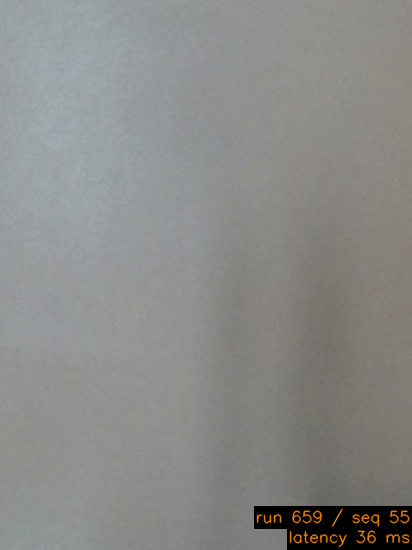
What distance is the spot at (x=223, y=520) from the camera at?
69.2 cm.
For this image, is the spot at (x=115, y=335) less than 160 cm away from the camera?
Yes.
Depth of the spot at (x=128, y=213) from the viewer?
65.4 cm.
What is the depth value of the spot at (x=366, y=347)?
69.4 cm.
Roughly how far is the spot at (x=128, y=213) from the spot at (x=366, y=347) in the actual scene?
27.4 cm.
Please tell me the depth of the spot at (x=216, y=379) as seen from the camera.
67.8 cm.
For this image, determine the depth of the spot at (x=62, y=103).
63.8 cm.
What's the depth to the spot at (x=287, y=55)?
65.9 cm.
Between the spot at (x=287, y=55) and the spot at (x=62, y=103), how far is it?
22.3 cm.
